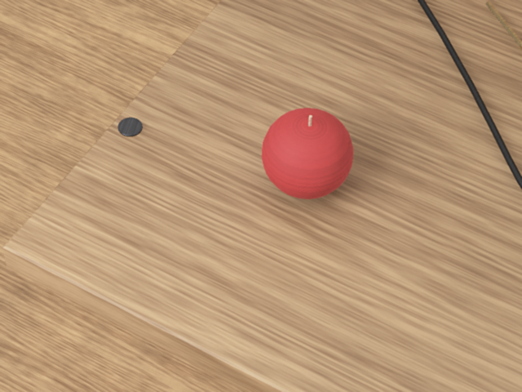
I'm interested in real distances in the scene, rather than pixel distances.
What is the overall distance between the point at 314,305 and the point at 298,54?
271 mm

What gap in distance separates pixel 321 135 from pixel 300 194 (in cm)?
5.2

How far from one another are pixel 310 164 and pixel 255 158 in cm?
8.7

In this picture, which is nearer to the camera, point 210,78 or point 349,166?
point 349,166

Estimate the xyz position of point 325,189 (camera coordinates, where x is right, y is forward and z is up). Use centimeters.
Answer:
(5.2, 106.0, 0.6)

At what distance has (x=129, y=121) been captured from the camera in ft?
3.734

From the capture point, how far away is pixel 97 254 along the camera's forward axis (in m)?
1.052

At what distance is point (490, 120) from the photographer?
3.755 feet

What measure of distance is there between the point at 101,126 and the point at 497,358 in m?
1.107

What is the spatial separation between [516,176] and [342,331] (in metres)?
0.213

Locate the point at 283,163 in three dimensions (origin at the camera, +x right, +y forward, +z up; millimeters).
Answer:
(18, 1049, 25)

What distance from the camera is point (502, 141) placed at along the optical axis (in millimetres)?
1130

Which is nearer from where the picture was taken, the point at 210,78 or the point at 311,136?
the point at 311,136

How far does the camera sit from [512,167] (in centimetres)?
111.3

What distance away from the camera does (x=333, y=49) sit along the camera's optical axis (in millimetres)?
1202

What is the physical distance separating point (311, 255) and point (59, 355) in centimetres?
77.3

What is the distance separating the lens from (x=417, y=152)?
3.700 ft

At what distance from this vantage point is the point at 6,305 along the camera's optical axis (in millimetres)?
1797

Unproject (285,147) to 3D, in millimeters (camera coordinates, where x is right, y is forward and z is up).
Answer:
(20, 1047, 38)

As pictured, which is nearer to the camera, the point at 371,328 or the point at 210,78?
the point at 371,328

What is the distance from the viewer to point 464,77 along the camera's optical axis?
1.178m
